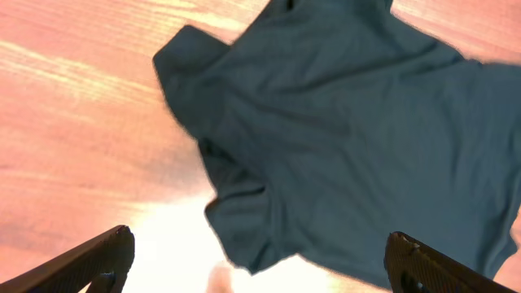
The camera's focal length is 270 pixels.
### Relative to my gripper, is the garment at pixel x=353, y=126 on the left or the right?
Right.

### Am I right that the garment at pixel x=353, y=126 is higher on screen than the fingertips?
Yes.

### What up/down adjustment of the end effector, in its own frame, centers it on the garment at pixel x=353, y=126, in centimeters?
7.7 cm down.

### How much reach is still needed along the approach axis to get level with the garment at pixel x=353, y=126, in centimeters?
30.4 cm.

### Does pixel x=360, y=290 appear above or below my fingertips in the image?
Below.

